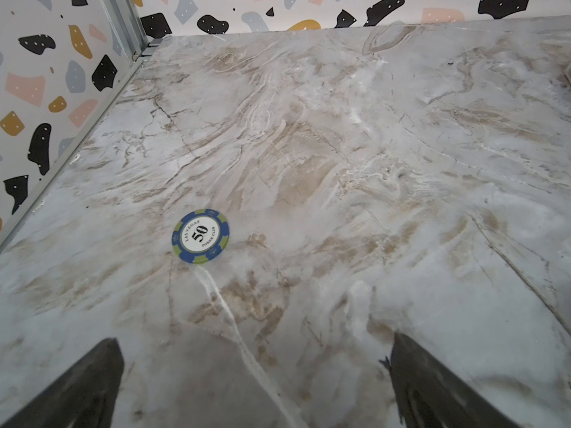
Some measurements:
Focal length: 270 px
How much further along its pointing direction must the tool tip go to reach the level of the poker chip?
0.090 m
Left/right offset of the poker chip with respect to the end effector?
Left 0.038 m
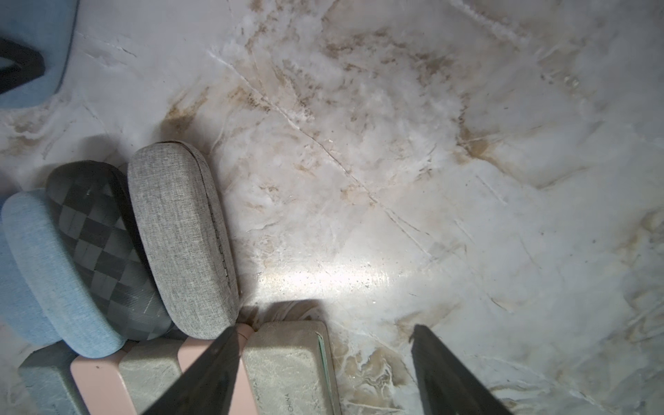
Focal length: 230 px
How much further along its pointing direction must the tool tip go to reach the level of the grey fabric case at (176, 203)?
0.090 m
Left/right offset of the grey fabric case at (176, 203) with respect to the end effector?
Left 0.111 m
